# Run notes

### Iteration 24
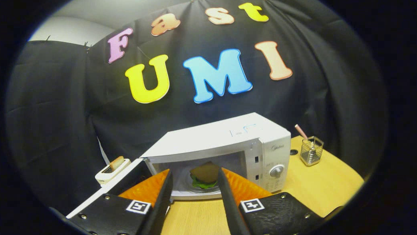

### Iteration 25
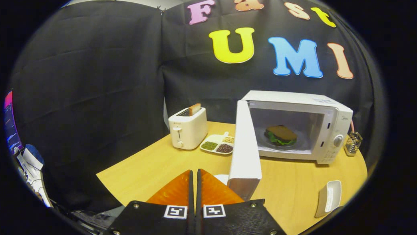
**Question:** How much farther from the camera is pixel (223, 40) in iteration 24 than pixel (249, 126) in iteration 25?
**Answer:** 42.9cm

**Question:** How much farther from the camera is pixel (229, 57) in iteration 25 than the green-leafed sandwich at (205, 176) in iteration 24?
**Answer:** 41.0cm

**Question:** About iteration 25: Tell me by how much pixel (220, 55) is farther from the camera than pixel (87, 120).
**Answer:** about 28.3cm

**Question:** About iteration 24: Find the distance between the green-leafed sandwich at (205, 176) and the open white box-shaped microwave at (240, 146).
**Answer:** about 18.8cm

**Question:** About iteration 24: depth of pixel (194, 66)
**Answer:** about 70.5cm

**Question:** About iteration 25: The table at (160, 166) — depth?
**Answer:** about 45.1cm

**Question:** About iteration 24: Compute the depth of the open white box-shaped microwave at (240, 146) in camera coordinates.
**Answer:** about 29.8cm

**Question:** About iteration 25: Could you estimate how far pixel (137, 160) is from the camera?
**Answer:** about 49.2cm

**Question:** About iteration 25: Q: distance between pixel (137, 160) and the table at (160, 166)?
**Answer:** about 13.3cm

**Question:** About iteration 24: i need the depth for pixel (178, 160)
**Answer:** about 31.6cm

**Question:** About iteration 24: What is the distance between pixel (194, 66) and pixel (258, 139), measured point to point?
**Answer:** about 60.2cm

